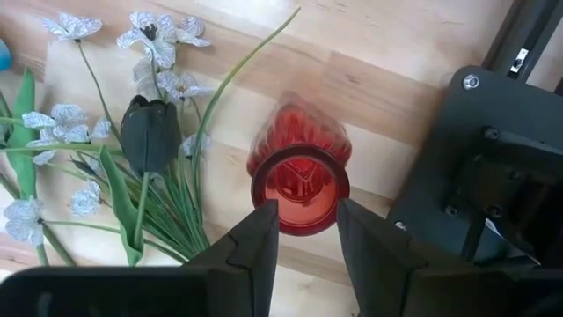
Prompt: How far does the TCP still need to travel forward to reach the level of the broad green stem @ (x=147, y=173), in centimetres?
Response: 7.9 centimeters

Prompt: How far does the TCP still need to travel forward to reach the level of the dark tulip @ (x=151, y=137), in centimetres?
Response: 6.7 centimeters

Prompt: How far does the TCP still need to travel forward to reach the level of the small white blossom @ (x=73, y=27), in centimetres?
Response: 11.3 centimeters

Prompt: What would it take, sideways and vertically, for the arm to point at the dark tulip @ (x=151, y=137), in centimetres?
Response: left: 8.8 centimeters and up: 0.9 centimeters

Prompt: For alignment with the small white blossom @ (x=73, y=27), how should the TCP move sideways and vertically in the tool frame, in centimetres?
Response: left: 15.1 centimeters and up: 7.2 centimeters

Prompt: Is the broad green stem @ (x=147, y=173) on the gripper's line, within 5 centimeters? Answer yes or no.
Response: no

